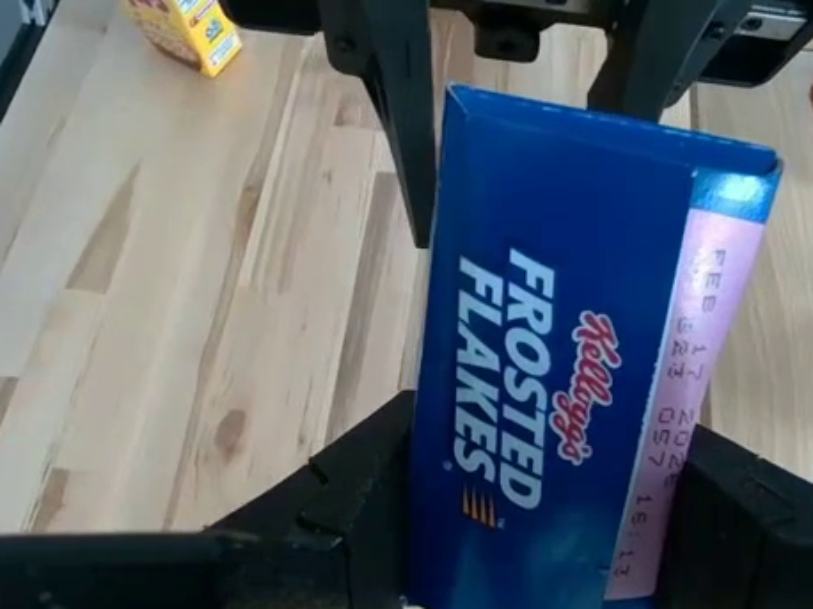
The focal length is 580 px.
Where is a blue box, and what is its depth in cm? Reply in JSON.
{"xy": [584, 190], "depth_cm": 6.8}
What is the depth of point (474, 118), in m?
0.068
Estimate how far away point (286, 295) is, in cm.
43.2
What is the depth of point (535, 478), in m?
0.076
